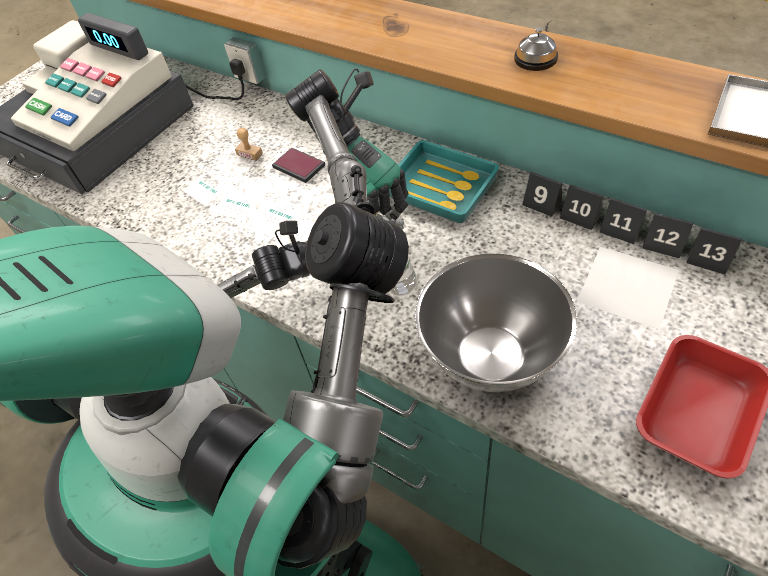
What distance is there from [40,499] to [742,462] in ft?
6.58

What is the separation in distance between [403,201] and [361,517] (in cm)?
50.7

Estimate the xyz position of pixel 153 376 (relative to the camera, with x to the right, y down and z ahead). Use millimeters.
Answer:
(-199, 77, 518)

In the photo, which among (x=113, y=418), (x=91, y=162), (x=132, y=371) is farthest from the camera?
(x=91, y=162)

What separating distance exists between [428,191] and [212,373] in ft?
2.82

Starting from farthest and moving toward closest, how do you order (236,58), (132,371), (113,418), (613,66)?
(236,58)
(613,66)
(113,418)
(132,371)

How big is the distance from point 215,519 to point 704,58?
3.32 m

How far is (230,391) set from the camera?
32.16 inches

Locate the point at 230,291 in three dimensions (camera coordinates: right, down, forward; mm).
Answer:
(-272, 6, 1061)

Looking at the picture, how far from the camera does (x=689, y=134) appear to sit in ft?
3.53

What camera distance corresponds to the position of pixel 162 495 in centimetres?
67.9

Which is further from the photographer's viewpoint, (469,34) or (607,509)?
(469,34)

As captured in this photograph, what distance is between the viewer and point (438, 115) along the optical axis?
54.33 inches

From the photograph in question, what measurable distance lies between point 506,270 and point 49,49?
51.30 inches

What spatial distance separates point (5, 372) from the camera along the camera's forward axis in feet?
1.43

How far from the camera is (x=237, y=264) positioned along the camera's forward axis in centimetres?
127.1

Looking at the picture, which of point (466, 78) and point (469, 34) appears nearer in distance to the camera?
point (466, 78)

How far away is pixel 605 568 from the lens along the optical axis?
1228 millimetres

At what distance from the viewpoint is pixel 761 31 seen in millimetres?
3110

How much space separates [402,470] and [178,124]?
1.08 m

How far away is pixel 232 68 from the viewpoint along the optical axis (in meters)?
1.57

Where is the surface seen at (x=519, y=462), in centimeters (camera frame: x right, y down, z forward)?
(24.4, 31.4, 107.7)
